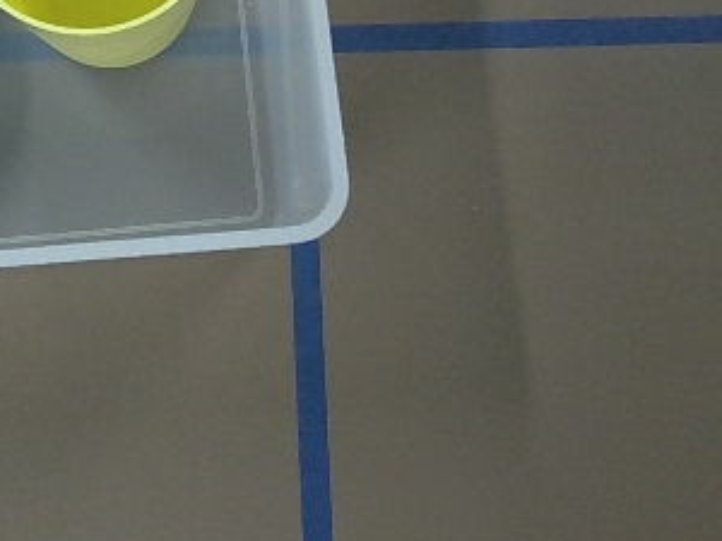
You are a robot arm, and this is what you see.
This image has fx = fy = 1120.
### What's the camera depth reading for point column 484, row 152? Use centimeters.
Roughly 39.4 cm.

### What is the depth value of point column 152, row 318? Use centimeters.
Roughly 37.5 cm.

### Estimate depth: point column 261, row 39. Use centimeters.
Roughly 38.4 cm.

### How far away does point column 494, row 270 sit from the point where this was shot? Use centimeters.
Roughly 39.2 cm.

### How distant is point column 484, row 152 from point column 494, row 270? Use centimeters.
Roughly 4.1 cm.

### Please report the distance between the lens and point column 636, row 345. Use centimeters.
Roughly 39.7 cm.

